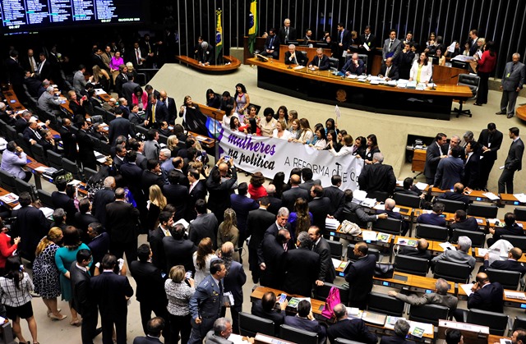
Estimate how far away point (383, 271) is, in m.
7.988
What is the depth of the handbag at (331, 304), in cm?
706.2
